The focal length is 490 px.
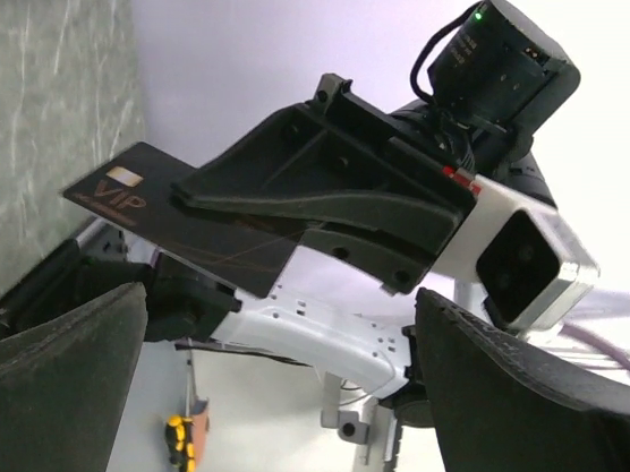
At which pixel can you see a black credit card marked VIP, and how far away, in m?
(160, 219), 0.188 m

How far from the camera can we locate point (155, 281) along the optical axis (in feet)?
1.381

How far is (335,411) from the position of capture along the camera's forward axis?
2.869 feet

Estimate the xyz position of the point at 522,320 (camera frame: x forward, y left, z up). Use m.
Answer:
(0.216, -0.091, -0.037)

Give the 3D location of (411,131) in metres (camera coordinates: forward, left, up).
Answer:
(0.245, -0.048, 0.052)

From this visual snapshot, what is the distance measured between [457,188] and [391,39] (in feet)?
1.487

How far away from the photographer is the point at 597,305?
775mm

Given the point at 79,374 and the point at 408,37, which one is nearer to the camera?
the point at 79,374

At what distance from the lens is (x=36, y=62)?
380 mm

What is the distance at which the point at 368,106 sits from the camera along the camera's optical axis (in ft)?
0.808

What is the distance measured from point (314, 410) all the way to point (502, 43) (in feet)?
3.316

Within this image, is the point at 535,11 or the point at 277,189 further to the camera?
the point at 535,11

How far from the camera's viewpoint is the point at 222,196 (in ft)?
0.651

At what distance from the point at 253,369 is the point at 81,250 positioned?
69.2 centimetres

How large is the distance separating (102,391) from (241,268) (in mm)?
75

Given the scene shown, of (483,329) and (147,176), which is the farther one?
(147,176)

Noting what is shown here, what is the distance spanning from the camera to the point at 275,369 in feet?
3.529

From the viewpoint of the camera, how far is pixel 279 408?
3.702 ft
